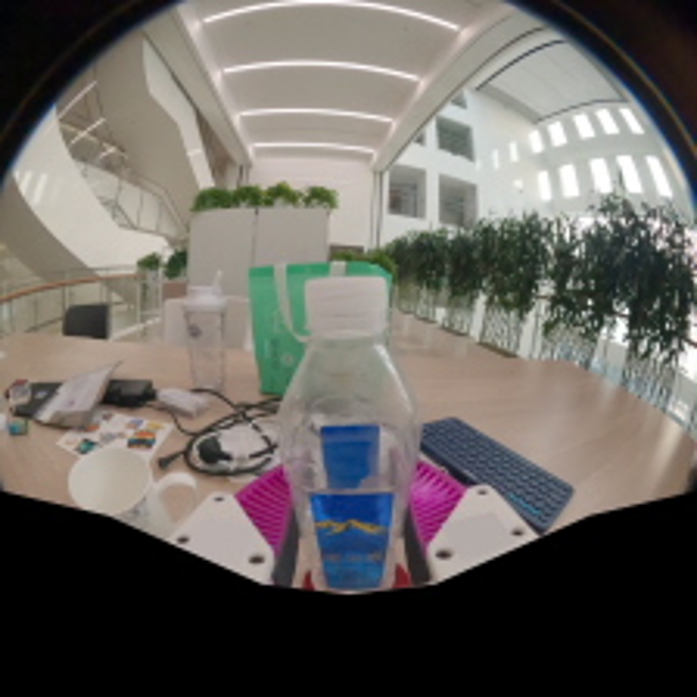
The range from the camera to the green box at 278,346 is 0.48 m.
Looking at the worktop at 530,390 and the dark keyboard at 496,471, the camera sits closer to the dark keyboard.
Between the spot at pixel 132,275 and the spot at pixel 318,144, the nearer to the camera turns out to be the spot at pixel 132,275.
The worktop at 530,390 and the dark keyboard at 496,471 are 0.44 m apart.
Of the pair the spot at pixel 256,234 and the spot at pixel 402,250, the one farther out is the spot at pixel 402,250.
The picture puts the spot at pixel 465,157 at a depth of 5.02 m.
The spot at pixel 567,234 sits 1.66 m from the camera.
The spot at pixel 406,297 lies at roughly 4.57 m from the camera.
